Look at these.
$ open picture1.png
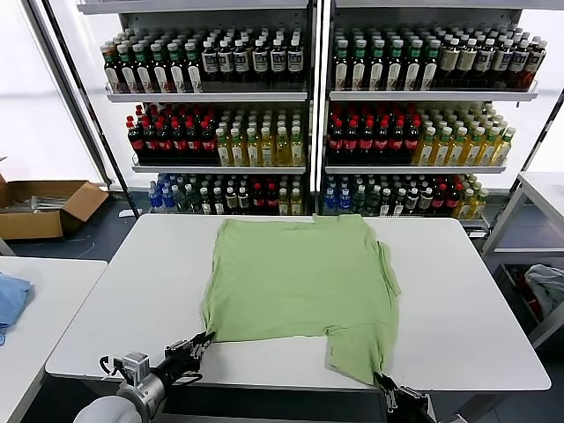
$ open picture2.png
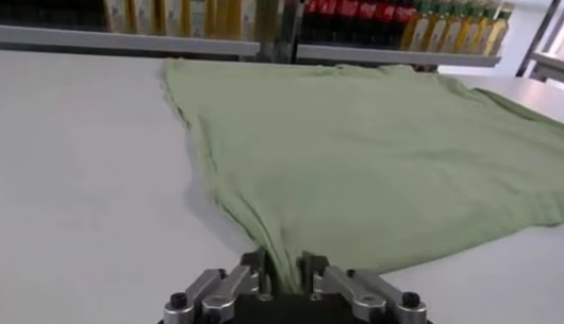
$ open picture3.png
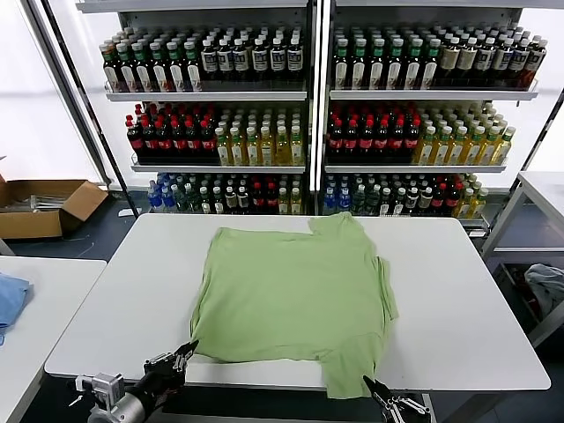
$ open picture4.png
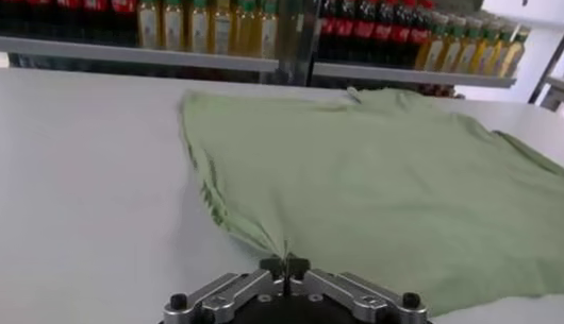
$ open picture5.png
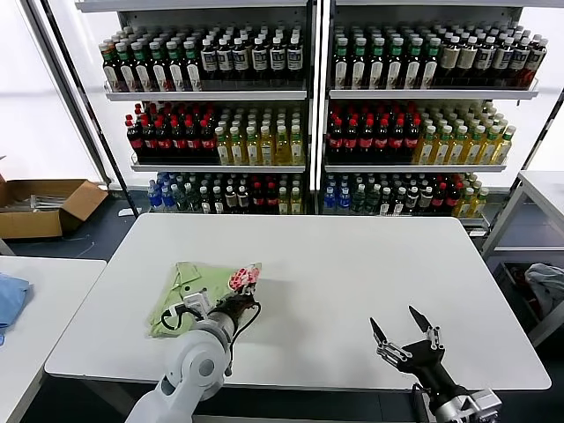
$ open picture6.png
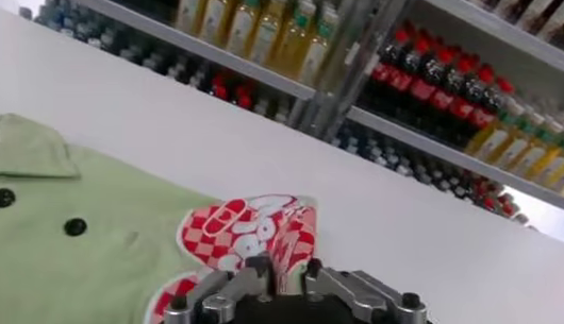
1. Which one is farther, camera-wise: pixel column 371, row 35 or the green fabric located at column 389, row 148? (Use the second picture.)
Pixel column 371, row 35
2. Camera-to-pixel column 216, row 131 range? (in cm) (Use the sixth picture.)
46.9 cm
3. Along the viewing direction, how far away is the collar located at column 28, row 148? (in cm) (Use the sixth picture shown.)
30.7 cm
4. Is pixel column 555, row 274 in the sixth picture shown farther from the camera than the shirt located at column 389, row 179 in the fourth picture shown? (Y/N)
Y
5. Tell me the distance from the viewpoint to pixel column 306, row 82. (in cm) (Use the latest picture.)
102.3 cm
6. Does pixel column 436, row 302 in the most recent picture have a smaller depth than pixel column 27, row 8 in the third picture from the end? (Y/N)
Y
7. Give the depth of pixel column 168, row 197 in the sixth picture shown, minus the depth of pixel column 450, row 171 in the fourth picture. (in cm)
-15.6 cm
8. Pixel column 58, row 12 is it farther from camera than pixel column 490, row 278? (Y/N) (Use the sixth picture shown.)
Y
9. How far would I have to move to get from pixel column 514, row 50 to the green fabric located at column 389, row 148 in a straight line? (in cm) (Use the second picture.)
220.2 cm
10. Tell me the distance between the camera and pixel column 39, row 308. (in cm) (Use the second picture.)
18.4 cm
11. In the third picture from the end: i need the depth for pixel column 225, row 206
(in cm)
33.3 cm
